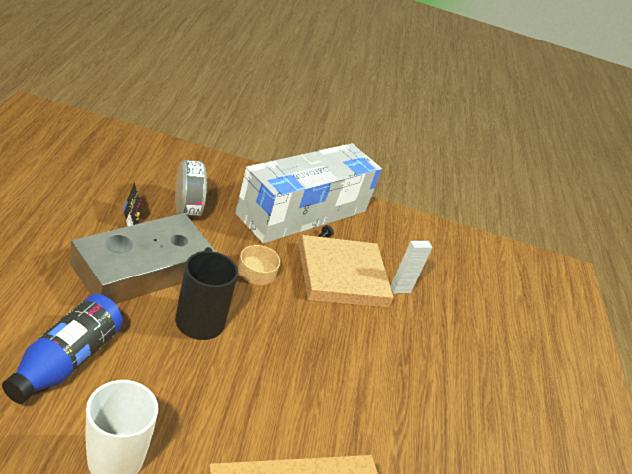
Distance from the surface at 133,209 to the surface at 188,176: 91 millimetres
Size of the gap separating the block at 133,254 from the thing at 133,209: 31 millimetres
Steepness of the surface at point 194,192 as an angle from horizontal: 59°
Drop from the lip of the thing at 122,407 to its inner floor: 79 millimetres
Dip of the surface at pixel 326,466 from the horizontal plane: 0°
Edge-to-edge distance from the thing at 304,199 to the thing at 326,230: 13 millimetres
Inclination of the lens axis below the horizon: 37°
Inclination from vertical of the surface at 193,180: 55°
